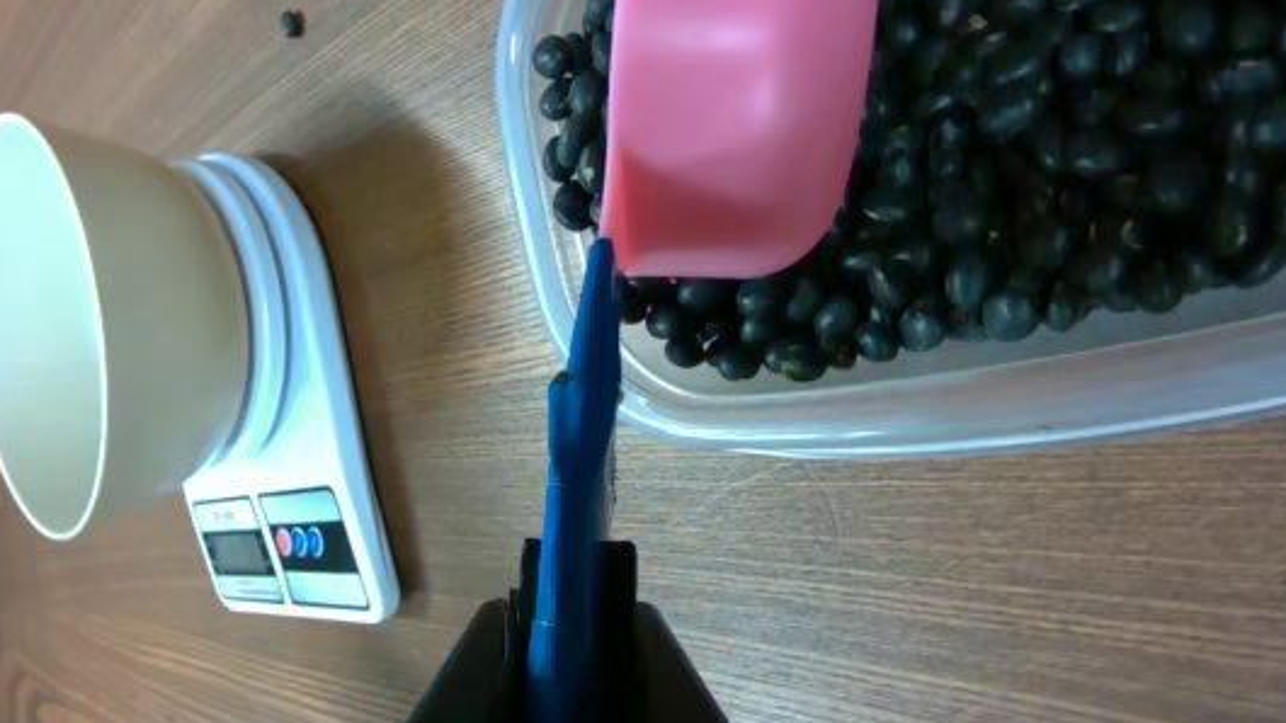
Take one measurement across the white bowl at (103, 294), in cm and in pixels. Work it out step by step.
True size ≈ 13.6 cm
Edges: (71, 134), (140, 503)
Size in pixels = √((140 − 71)² + (503 − 134)²) = 375 px
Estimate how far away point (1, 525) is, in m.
0.76
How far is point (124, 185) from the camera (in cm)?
27.8
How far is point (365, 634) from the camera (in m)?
0.36
